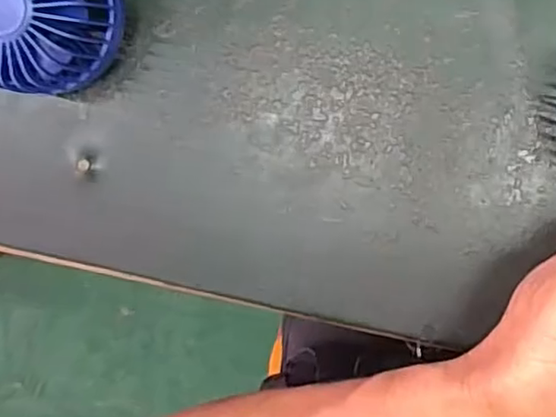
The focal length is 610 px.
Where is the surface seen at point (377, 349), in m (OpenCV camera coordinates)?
(0.070, 0.094, 0.431)

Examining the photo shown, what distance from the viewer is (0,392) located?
1.232 meters

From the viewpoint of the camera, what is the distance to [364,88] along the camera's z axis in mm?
329

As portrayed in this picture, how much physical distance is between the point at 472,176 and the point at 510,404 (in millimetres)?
115

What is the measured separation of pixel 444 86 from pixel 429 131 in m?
0.026

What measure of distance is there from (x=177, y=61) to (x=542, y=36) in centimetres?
20.5

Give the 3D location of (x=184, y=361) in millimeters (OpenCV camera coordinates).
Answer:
(-167, 277, 1240)

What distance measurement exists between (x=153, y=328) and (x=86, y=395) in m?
0.183

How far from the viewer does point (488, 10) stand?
0.305 meters

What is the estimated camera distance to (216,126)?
13.65 inches

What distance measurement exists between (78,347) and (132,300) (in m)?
0.115

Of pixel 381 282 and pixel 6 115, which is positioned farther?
pixel 6 115

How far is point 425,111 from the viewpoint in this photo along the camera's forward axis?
322 millimetres

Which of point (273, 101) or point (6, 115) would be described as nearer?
point (273, 101)

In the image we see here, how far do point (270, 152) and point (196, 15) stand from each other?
9.1 centimetres

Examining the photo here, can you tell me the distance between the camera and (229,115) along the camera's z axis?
1.130 ft

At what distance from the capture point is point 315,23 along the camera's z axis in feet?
1.087

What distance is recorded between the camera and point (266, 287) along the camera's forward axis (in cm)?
34.8

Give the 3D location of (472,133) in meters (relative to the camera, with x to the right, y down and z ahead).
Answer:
(0.106, -0.041, 0.316)

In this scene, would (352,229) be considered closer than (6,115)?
Yes

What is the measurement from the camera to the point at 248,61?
1.116ft
